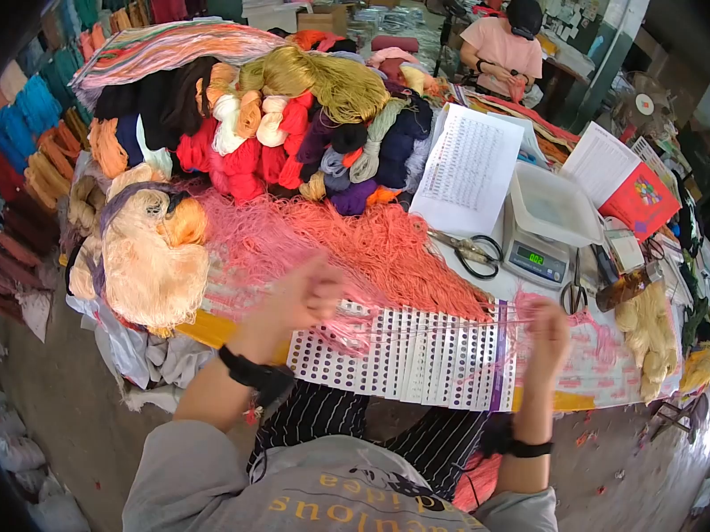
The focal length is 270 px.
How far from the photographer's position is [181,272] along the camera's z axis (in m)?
0.53

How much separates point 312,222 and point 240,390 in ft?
1.20

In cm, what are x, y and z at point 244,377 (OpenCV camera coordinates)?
(-15.2, 15.0, 32.8)

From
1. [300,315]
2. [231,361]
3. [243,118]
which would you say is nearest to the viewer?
[231,361]

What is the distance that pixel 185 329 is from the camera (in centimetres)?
50.4

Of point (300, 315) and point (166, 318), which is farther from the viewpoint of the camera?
point (166, 318)

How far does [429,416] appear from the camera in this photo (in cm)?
59.2

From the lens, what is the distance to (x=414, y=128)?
47.1 centimetres

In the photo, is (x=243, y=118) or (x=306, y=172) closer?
(x=243, y=118)

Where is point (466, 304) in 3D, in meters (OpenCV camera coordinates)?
(0.227, 0.078, 0.522)

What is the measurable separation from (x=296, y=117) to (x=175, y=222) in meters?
0.35

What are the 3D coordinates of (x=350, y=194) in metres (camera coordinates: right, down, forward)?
(-0.009, -0.147, 0.547)

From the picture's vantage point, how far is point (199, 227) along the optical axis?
561 millimetres

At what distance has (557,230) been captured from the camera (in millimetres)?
549

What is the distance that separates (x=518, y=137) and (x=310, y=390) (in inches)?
28.40

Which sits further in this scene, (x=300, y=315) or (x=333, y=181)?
(x=333, y=181)

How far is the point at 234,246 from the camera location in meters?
0.57

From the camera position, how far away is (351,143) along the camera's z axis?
0.47m

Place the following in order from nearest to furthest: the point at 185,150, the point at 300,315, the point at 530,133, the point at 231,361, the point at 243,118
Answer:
the point at 231,361 < the point at 300,315 < the point at 243,118 < the point at 185,150 < the point at 530,133

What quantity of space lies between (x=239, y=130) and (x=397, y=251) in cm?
40.8

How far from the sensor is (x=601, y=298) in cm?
55.2

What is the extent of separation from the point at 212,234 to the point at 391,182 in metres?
0.42

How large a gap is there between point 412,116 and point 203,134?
0.45 m
